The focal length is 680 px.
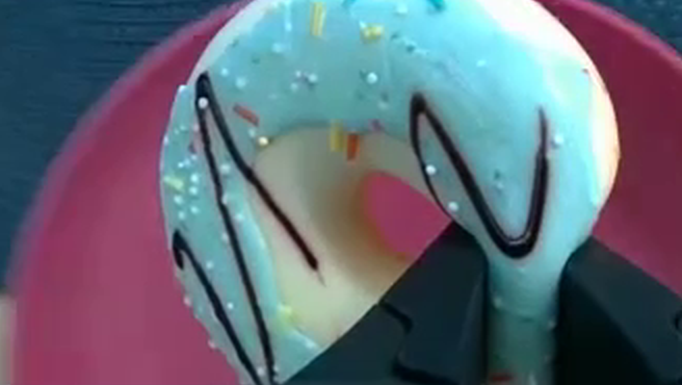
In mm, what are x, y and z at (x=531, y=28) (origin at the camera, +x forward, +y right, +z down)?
(86, 25, -22)

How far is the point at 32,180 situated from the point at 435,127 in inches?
5.77

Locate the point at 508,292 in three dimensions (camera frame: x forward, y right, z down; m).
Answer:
(0.090, 0.023, 0.014)

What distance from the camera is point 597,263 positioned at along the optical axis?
0.271ft

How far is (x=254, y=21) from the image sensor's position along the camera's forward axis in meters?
0.105

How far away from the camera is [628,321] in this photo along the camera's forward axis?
0.220ft

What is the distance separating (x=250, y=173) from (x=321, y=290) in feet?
0.073

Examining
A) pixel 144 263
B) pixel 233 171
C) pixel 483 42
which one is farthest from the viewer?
pixel 144 263

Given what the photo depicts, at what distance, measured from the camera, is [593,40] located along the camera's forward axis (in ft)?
0.487

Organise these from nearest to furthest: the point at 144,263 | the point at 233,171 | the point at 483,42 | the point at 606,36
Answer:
the point at 483,42 → the point at 233,171 → the point at 606,36 → the point at 144,263

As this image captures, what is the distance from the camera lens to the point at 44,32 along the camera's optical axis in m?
0.194

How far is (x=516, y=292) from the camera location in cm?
8.9

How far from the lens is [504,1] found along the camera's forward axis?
0.088 metres

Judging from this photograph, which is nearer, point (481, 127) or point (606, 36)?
point (481, 127)

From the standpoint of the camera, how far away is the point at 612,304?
7.1 cm

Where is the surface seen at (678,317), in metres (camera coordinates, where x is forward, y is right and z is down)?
(0.067, 0.035, 0.013)

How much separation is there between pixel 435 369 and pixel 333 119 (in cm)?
5.0

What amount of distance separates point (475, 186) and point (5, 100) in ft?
0.515

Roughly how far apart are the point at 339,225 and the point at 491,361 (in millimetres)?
36

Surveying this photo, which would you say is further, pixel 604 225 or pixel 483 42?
pixel 604 225

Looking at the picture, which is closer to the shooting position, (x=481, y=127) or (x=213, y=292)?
(x=481, y=127)

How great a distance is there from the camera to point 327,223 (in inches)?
4.56
